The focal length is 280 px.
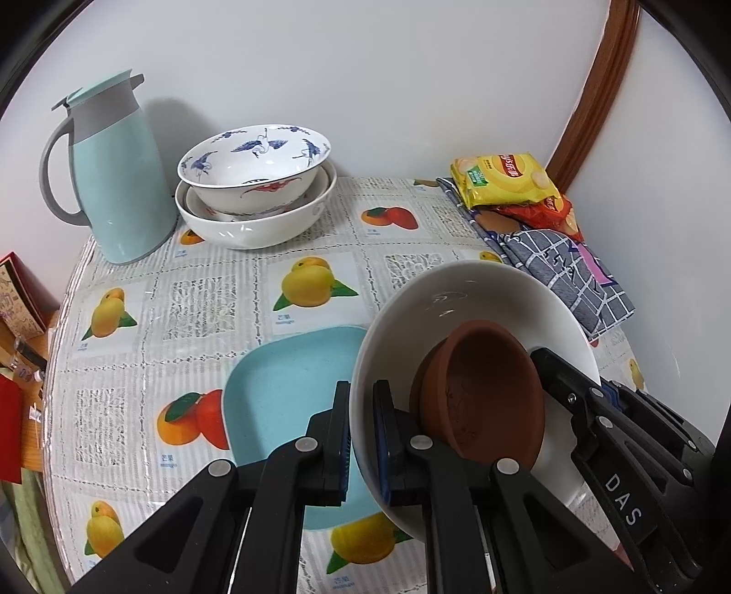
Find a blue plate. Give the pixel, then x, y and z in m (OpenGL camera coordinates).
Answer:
[283, 389], at (-0.062, -0.057, -0.216)

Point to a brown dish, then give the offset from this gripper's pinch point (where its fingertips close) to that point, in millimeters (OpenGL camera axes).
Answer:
(484, 392), offset (60, -1, 7)

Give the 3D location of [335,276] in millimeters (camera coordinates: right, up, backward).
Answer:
(-28, 45, -300)

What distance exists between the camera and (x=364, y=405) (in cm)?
9.4

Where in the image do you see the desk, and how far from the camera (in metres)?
(205, 297), 0.263 metres

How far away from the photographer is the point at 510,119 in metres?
0.400

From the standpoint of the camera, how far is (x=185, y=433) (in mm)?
190

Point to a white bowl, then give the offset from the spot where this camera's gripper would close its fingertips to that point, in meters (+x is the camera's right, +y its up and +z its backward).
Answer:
[462, 292], offset (0.048, 0.047, 0.005)

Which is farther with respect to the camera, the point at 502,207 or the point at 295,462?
the point at 502,207

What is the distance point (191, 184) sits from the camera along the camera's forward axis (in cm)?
21.5

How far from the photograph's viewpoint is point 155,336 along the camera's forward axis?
22.8 cm

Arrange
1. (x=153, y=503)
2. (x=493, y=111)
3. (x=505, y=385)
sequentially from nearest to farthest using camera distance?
(x=505, y=385), (x=153, y=503), (x=493, y=111)

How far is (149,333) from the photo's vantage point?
0.748ft

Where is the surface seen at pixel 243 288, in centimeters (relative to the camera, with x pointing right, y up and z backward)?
(-12.4, 3.2, -27.7)

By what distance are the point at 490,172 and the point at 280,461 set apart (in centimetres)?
48.6

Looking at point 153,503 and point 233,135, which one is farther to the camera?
point 233,135

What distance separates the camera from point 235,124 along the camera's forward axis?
0.304 meters

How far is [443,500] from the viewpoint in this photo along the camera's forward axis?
0.054 metres

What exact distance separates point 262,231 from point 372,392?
21.9 cm

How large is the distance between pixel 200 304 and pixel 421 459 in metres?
0.268

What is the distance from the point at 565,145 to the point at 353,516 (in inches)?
31.53
